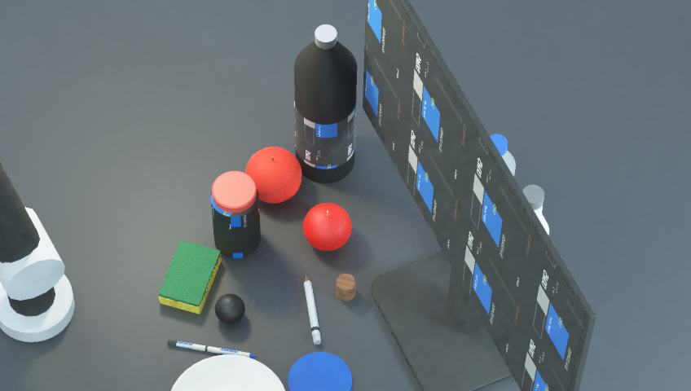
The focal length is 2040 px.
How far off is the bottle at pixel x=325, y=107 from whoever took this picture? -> 2.85 m
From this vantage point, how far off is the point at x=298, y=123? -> 2.92 m
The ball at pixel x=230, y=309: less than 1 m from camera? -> No
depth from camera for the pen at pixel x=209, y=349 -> 2.86 m
